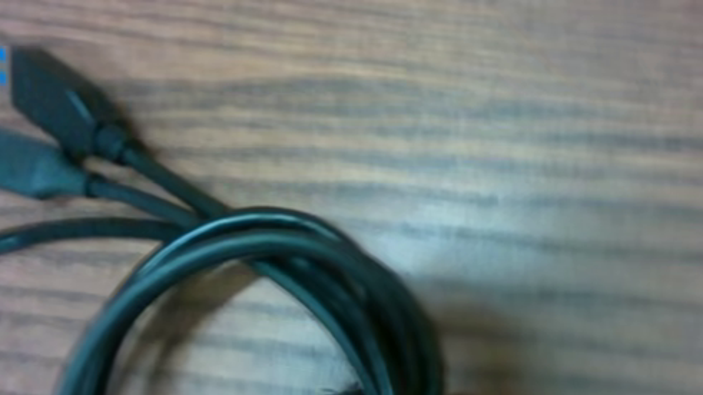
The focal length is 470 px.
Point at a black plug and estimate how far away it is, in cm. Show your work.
Pixel: (3, 159)
Edges: (11, 191), (28, 136)
Apparent size = √((28 − 11)² + (191 − 136)²) = 58 px
True size ≈ 1.5 cm
Depth = focal length × true size ÷ apparent size = 470 × 1.5 ÷ 58 = 12.2 cm
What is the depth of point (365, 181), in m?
0.109
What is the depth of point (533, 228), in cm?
10.4
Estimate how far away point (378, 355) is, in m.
0.094
